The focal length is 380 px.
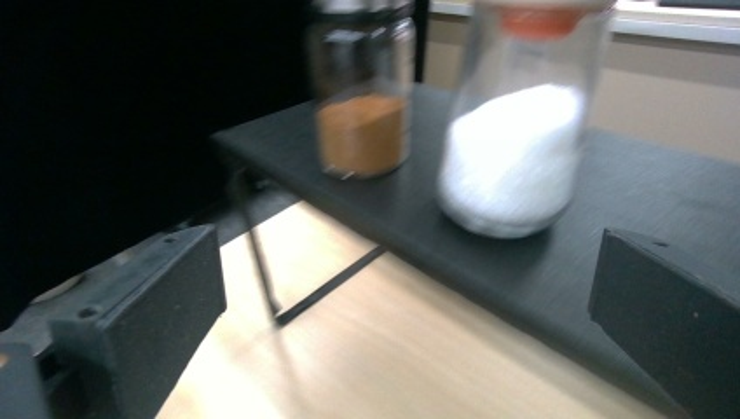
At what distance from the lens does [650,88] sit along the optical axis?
1.301 meters

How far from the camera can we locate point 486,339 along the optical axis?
0.344 meters

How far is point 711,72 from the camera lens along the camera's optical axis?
1181 millimetres

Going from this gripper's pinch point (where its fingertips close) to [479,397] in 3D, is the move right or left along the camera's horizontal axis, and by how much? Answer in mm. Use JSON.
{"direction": "right", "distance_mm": 78}

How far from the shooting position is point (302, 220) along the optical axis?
50.3 centimetres

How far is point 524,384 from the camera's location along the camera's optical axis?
0.309 m

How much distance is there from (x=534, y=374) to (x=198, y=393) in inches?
10.97

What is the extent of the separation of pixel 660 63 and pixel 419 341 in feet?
4.702

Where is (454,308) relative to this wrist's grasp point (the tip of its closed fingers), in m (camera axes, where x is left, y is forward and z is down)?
(-0.076, 0.264, 0.091)

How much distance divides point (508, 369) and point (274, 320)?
0.713ft

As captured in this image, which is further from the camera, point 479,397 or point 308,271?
point 308,271

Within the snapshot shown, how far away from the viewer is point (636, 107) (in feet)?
4.446

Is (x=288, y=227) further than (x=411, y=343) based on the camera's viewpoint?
Yes

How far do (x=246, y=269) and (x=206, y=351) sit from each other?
106mm

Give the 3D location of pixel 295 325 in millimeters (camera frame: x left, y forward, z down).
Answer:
(70, 363, 111)

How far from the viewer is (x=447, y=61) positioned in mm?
1782

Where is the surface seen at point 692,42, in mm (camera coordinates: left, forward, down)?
(-1008, 1180, -522)

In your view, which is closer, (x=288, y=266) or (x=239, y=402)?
(x=239, y=402)

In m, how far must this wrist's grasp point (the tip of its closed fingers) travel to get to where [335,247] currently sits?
0.350

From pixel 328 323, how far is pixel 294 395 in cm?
7.4

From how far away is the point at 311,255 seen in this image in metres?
0.445

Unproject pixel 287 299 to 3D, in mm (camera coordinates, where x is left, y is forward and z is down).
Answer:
(85, 391, 93)

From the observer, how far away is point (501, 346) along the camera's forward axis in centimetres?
33.9

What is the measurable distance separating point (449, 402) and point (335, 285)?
16.2cm
